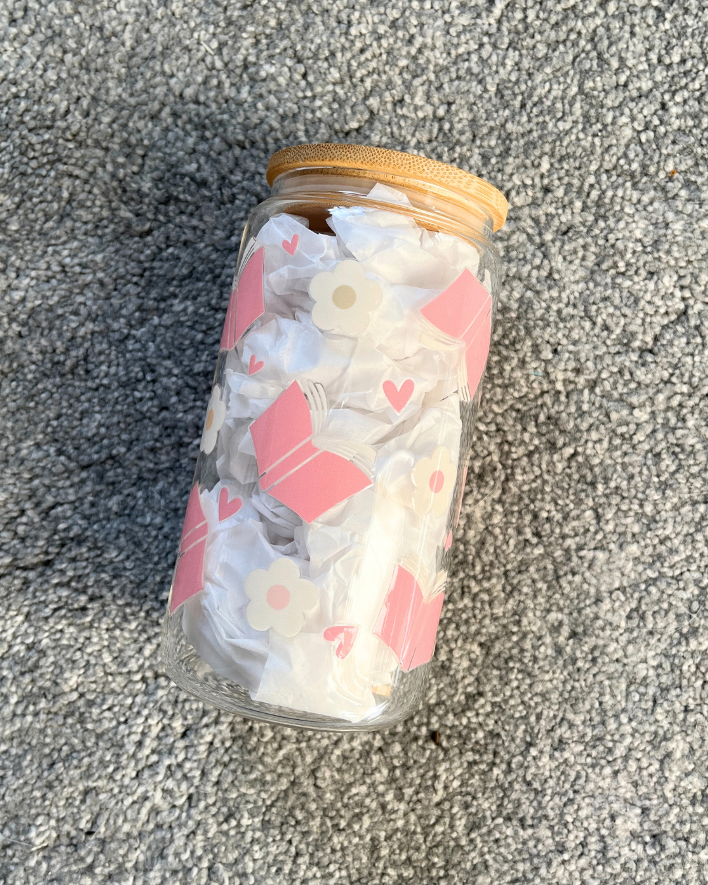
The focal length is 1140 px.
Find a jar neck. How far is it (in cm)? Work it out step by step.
Location: (389, 198)
Opposite edges: (278, 177), (490, 219)
Apparent span = √((490 − 278)² + (219 − 177)²) = 216 px
Actual span ≈ 6.2 cm
Distance = focal length × actual span ÷ apparent span = 1140 × 6.2 ÷ 216 = 32.7 cm
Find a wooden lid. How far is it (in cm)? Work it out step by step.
Location: (394, 172)
Opposite edges: (278, 151), (505, 197)
Apparent span = √((505 − 278)² + (197 − 151)²) = 232 px
Actual span ≈ 6.5 cm
Distance = focal length × actual span ÷ apparent span = 1140 × 6.5 ÷ 232 = 31.9 cm
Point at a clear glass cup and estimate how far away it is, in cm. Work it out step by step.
Location: (334, 442)
Opposite edges: (281, 720), (396, 154)
Apparent span = √((396 − 281)² + (720 − 154)²) = 578 px
Actual span ≈ 16.0 cm
Distance = focal length × actual span ÷ apparent span = 1140 × 16.0 ÷ 578 = 31.6 cm
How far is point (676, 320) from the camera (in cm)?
38.3
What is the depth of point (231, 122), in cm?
38.8
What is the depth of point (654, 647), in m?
0.375
